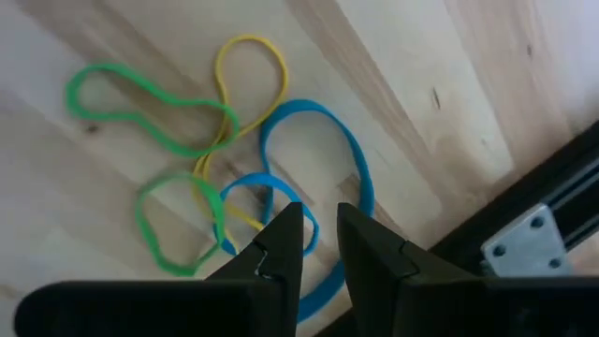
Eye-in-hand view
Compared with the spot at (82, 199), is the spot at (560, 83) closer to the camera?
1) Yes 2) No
2
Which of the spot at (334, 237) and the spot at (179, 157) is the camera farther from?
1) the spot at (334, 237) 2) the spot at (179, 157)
1
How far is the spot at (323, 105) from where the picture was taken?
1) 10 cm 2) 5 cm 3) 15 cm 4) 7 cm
3
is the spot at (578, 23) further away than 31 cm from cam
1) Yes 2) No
2
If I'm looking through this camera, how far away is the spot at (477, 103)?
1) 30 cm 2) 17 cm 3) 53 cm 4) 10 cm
2
